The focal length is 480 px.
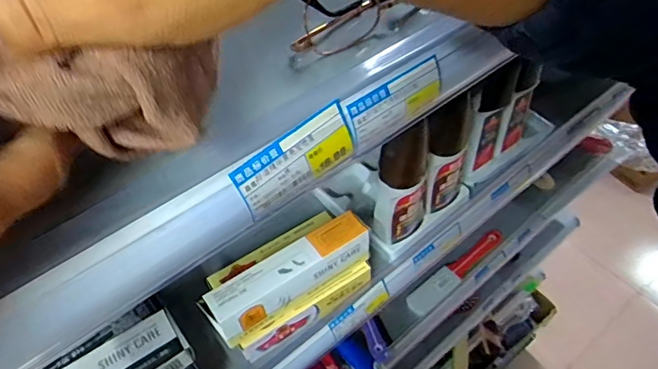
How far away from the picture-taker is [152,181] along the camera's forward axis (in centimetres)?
22.5

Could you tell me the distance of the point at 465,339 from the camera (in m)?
1.10

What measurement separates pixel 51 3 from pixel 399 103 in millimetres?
183

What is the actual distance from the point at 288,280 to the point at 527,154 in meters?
0.32

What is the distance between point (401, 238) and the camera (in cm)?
46.5

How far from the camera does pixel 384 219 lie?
43.9cm

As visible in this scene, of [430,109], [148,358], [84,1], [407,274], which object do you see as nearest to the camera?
[84,1]

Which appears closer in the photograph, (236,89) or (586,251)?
(236,89)

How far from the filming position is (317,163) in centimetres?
25.6

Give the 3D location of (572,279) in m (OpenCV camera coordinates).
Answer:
(0.810, 0.315, 1.603)

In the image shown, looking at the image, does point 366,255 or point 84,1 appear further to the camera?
point 366,255

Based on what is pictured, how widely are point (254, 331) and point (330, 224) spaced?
0.11 meters

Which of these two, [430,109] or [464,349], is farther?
[464,349]

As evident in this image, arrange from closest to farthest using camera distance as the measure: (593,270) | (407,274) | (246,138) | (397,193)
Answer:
(246,138) → (397,193) → (407,274) → (593,270)

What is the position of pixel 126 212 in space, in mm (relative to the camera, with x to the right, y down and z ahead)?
(-92, 13, 220)

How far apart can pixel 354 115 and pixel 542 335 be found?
4.656ft

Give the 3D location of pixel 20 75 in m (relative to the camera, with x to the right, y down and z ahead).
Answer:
(-0.099, -0.035, 0.155)

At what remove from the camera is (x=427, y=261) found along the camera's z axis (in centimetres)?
49.2

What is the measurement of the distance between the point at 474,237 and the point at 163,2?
67.2 cm

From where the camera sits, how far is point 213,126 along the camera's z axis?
24.5 cm

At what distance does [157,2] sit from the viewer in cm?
14.3

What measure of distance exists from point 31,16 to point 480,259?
69.2 cm

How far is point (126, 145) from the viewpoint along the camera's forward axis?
7.51 inches
